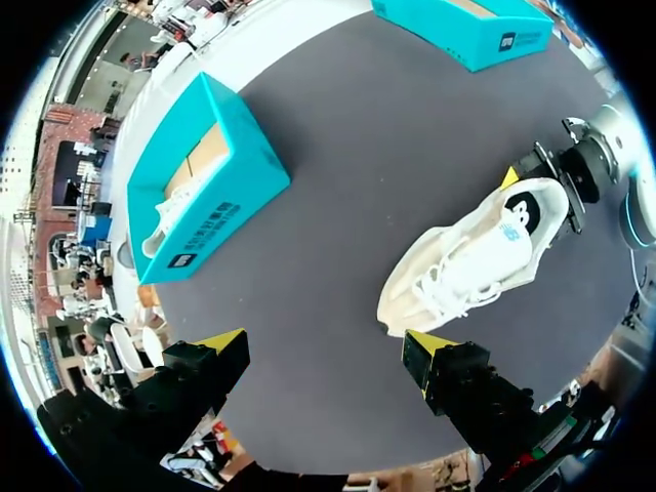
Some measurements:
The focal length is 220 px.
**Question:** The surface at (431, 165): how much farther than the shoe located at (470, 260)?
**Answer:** 9.0 centimeters

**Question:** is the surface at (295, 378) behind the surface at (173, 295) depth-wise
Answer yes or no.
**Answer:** No

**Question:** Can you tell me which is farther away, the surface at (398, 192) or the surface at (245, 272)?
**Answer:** The surface at (245, 272)

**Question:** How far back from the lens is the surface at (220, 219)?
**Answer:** 32.6 centimeters

